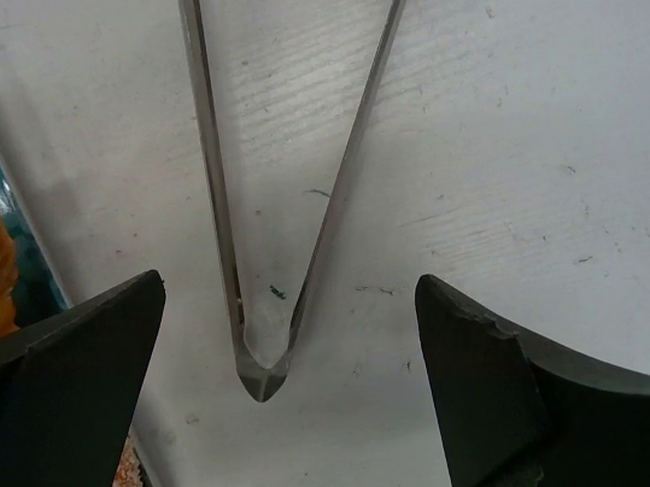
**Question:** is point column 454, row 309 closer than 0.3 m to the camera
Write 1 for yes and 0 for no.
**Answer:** 1

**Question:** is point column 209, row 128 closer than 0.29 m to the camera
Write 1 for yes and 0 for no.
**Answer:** 1

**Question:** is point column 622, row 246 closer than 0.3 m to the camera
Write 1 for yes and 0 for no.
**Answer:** 1

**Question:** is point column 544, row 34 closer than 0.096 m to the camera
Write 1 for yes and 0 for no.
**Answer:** 0

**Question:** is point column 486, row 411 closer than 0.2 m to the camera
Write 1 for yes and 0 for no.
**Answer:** 1

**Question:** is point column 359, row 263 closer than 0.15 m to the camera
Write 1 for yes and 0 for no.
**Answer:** 0

